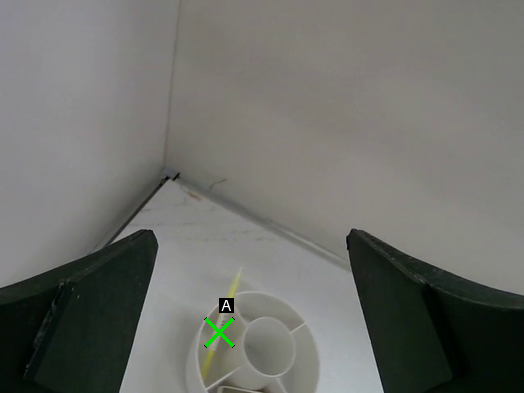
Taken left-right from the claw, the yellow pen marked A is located 0.044 m left.
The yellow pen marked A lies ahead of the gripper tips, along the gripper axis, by 0.029 m.
